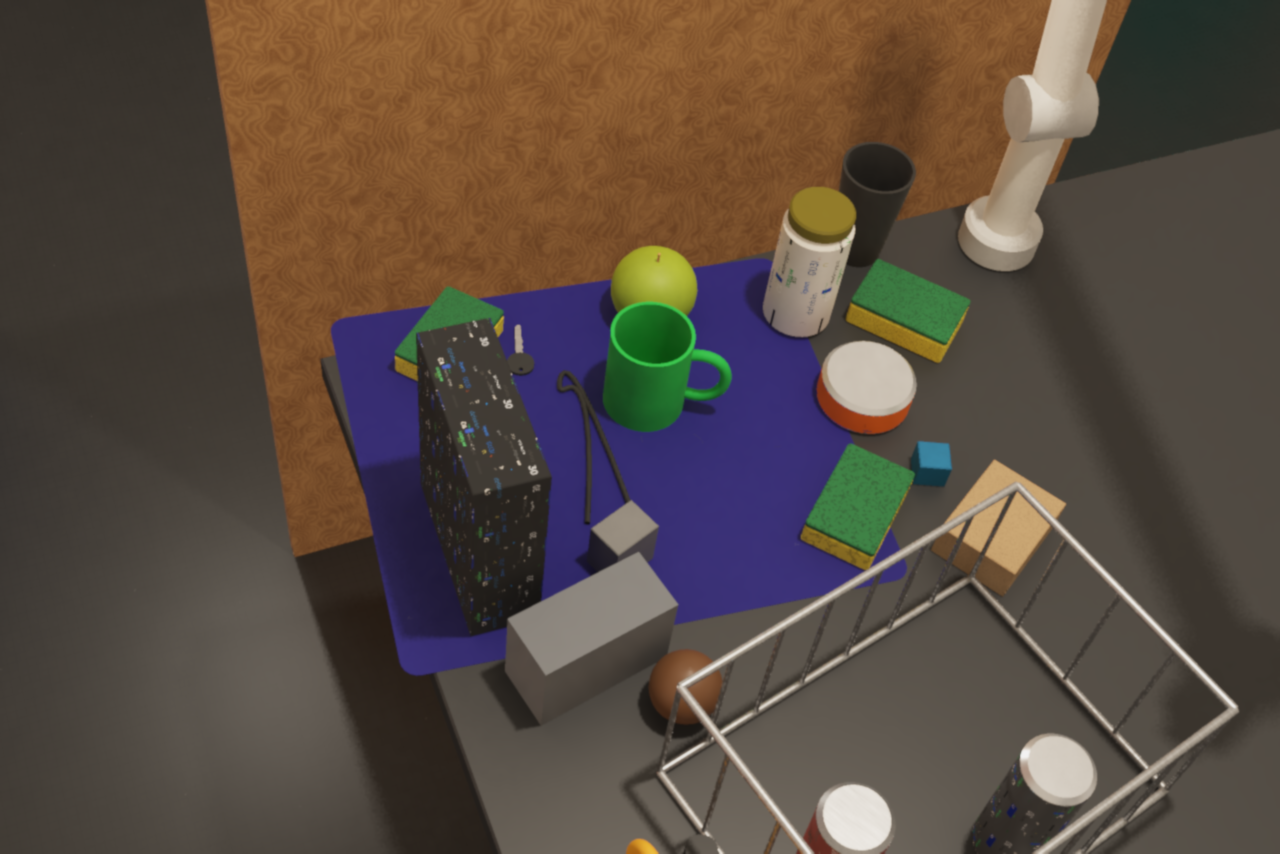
**Question:** Tell me whether the sponge at pixel (857, 506) is closer to the camera than the surface at (998, 125).
**Answer:** Yep

**Question:** The sponge at pixel (857, 506) and the surface at (14, 673): distance? No need to be exact. Use a full sentence.
**Answer:** Measured in 3D, the distance from the sponge at pixel (857, 506) to the surface at (14, 673) is 1.2 metres.

**Question:** I'm wondering how far the surface at (1274, 539) is from the block at pixel (931, 463). No need to be exact. Use a full sentence.
**Answer:** distance from the block at pixel (931, 463) to the surface at (1274, 539) is roughly 0.3 metres

**Question:** Is the gap between the camera and the box at pixel (481, 473) smaller than 0.5 metres?
**Answer:** Nope

**Question:** camera to the can at pixel (866, 387) distance pls
No need to be exact. Use a full sentence.
**Answer:** From where the picture was taken, the can at pixel (866, 387) is about 1.4 metres away.

**Question:** I want the one farther from the camera, the block at pixel (931, 463) or the surface at (14, 673). Use a full sentence.
**Answer:** In this photo, of the block at pixel (931, 463) and the surface at (14, 673), the more distant one is the surface at (14, 673).

